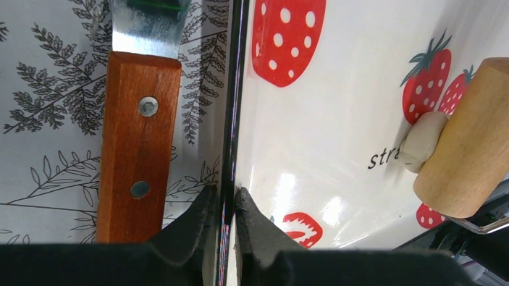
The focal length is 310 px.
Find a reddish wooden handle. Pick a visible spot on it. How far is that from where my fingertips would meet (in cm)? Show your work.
Where the fingertips would meet: at (224, 193), depth: about 14.9 cm
Reddish wooden handle: at (142, 74), depth: about 9.4 cm
Ahead = object depth - fingertip depth = 9.4 - 14.9 = -5.5 cm
Right of the fingertips: about -2.4 cm
Down from the fingertips: about -4.3 cm
Distance = sqrt(ahead^2 + right^2 + down^2) = sqrt((-5.5)^2 + (-2.4)^2 + (-4.3)^2) = 7.4 cm
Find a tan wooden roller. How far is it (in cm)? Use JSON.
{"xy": [486, 139], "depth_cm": 17.7}
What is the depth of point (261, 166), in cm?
15.5
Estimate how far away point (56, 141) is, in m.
0.104
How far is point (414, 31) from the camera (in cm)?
16.8
